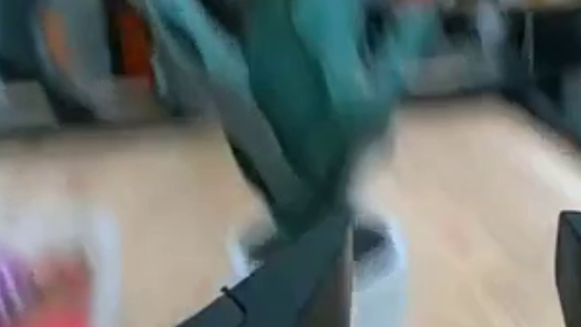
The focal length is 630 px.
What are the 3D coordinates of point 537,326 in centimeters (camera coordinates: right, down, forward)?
(14.6, 9.7, 36.0)

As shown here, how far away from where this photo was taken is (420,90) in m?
0.80

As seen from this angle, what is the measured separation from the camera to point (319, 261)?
0.283 feet

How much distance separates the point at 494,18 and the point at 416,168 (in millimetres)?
2806

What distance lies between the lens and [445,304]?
1.273 feet

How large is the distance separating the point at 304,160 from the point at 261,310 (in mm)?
221

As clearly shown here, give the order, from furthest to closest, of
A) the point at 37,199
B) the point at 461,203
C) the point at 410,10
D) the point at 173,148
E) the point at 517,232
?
the point at 173,148
the point at 37,199
the point at 461,203
the point at 517,232
the point at 410,10

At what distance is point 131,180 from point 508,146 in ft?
1.22

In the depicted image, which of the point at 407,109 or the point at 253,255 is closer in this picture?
the point at 253,255

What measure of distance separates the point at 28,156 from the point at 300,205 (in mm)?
444

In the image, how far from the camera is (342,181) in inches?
11.95

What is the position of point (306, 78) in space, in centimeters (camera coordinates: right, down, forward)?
(0.8, -3.8, 28.6)

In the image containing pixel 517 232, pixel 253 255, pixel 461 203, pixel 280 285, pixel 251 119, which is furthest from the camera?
pixel 461 203

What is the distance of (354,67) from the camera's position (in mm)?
278

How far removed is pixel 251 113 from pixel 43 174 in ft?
1.30

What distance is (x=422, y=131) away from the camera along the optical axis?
0.69 metres

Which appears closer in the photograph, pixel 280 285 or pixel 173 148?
pixel 280 285

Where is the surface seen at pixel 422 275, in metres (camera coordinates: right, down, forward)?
(0.090, 0.075, 0.420)

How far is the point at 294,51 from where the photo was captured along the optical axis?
283mm

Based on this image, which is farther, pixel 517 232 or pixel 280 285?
pixel 517 232

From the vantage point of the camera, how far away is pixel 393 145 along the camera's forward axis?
0.66 metres

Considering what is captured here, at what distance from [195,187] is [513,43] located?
9.213ft

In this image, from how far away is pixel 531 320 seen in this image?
367 mm
